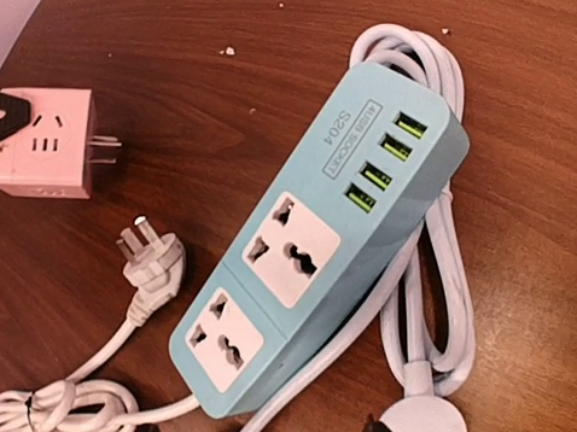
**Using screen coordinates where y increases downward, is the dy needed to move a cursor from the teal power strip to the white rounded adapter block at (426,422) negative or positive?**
positive

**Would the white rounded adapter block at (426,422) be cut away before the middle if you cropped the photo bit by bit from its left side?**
no

